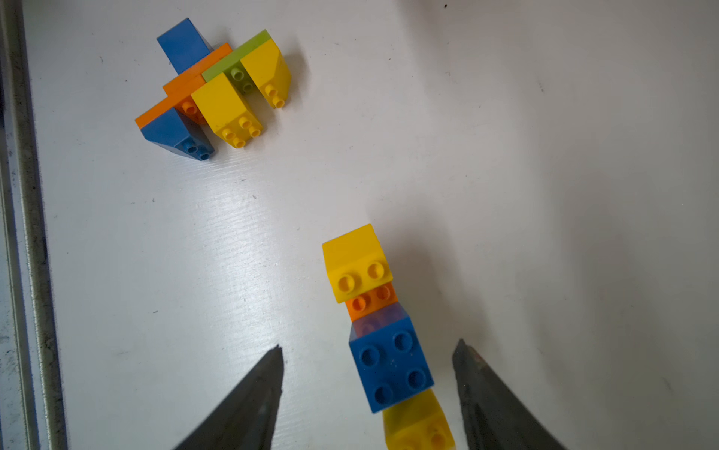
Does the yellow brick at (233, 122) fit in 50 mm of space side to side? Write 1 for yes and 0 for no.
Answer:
1
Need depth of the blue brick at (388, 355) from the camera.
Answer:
about 123 mm
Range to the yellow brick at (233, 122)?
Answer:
about 205 mm
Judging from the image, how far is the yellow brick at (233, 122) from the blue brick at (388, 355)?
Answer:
about 197 mm
